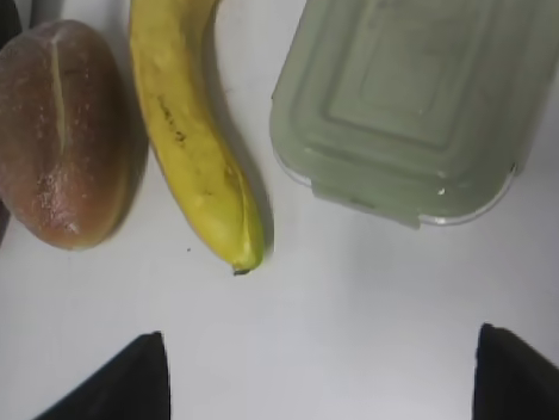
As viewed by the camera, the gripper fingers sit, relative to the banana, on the right.
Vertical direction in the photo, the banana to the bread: down.
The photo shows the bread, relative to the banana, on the left.
